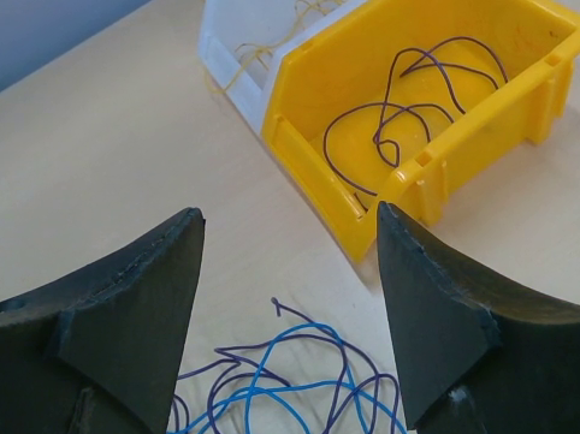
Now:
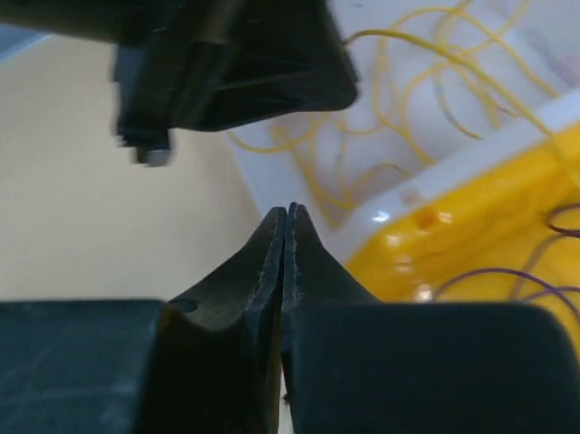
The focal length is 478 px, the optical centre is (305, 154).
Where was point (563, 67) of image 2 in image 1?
hidden
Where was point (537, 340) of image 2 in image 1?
on the gripper
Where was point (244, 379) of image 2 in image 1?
on the gripper
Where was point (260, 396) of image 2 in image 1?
on the gripper
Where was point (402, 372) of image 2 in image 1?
on the gripper
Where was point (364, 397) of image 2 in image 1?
on the gripper
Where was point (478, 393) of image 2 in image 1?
on the gripper
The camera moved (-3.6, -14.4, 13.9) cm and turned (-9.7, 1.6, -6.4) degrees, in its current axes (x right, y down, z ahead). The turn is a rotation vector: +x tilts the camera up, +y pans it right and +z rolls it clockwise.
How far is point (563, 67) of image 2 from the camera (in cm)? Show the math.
Same point in image 1: hidden, so can't triangulate
Depth ≈ 24.2 cm
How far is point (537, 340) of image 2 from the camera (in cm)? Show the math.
Same point in image 1: it moves with the camera, so can't triangulate
Depth ≈ 3.2 cm
